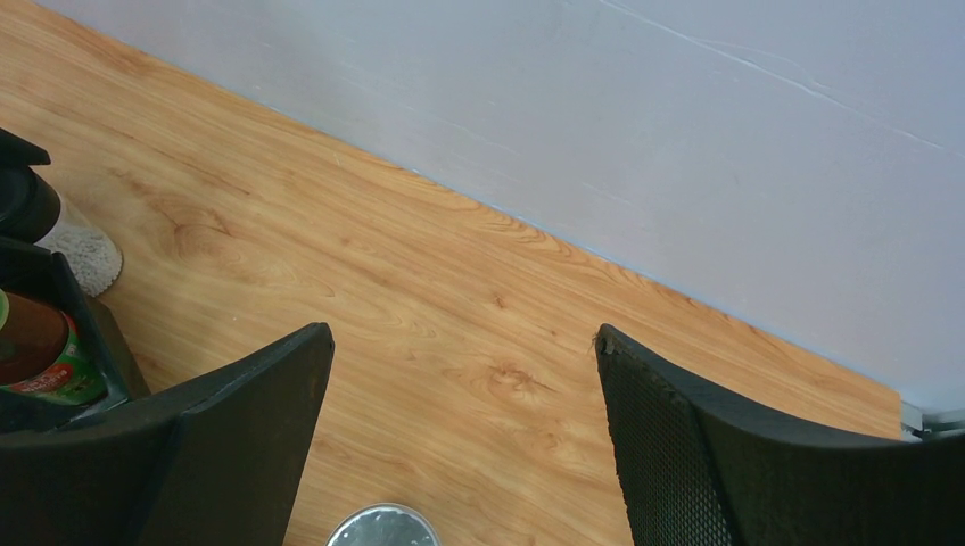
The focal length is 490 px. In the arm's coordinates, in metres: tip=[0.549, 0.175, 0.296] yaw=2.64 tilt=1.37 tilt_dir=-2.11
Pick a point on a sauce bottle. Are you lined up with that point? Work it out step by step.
Sauce bottle: at (48, 372)
Where the gripper would land if lowered vertically: (408, 457)
Offset right in the image ~ -0.221 m
Offset up in the image ~ 0.029 m
Image right, in the arm's axes = (cos(yaw), sin(yaw)) = (cos(2.64), sin(2.64)) = (-0.877, 0.481)
Image up, in the arm's axes = (-sin(yaw), cos(yaw)) = (-0.481, -0.877)
Move = offset right * image right + offset up * image up = -0.221 * (-0.877, 0.481) + 0.029 * (-0.481, -0.877) = (0.180, -0.132) m
Target = tip + move = (0.549, 0.175) + (0.180, -0.132) = (0.729, 0.043) m
Length of the move = sqrt(0.180**2 + (-0.132)**2) = 0.223 m
Lined up (within 0.02 m)? 0.223 >= 0.02, so no
